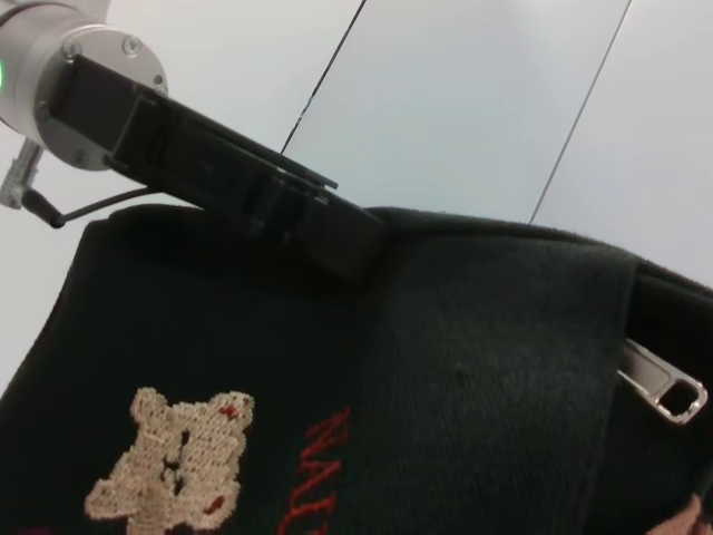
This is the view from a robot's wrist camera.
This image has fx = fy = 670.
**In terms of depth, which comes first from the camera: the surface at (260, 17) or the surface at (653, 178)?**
The surface at (653, 178)

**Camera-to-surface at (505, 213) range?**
66.4 centimetres

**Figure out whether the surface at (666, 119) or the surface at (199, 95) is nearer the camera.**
The surface at (666, 119)

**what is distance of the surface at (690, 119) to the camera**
60.9 centimetres

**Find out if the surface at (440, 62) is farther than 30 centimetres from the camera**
Yes

